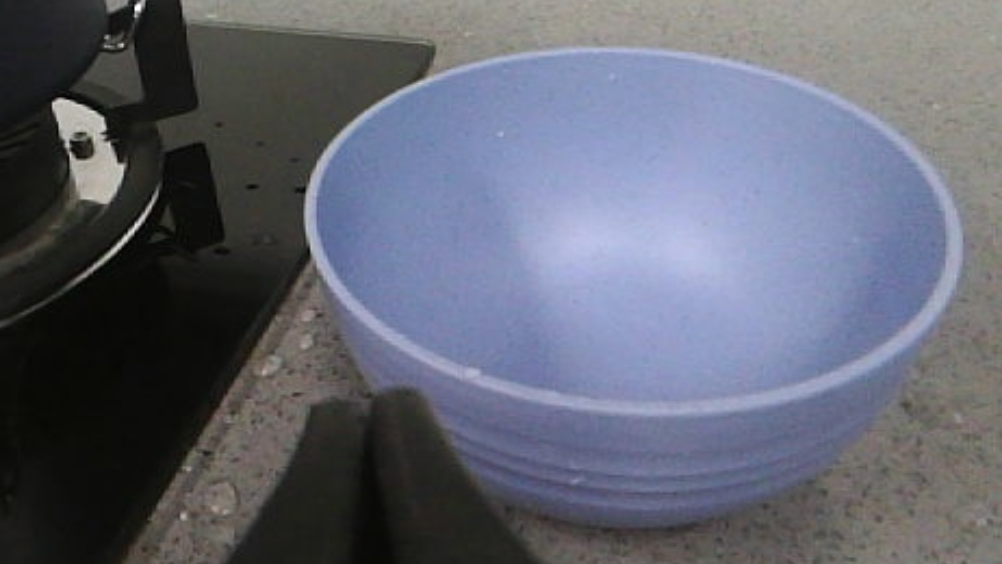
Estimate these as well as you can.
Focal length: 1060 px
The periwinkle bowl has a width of 12.9 centimetres.
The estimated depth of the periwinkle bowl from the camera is 32.1 centimetres.
